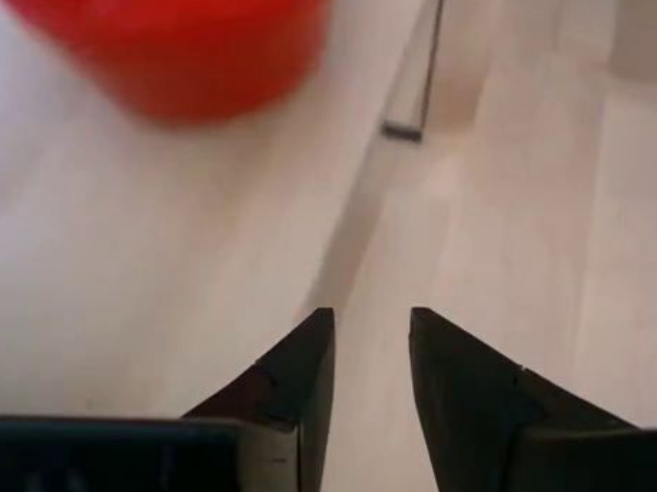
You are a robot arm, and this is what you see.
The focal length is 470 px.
The spot at pixel (x=397, y=414) — depth?
The camera is 28 centimeters from the spot at pixel (x=397, y=414).
Find the depth of the spot at pixel (x=458, y=402).
The camera is 7 centimeters from the spot at pixel (x=458, y=402).
Which sits in front relative to the camera, the spot at pixel (x=516, y=333) or the spot at pixel (x=583, y=411)?
Closer: the spot at pixel (x=583, y=411)
If I drew a straight line from the spot at pixel (x=458, y=402) to the spot at pixel (x=221, y=72), how long would it be?
Somewhere around 12 centimeters.
Say which is more distant from the camera: the spot at pixel (x=221, y=72) or the spot at pixel (x=441, y=434).
The spot at pixel (x=221, y=72) sits farther back.
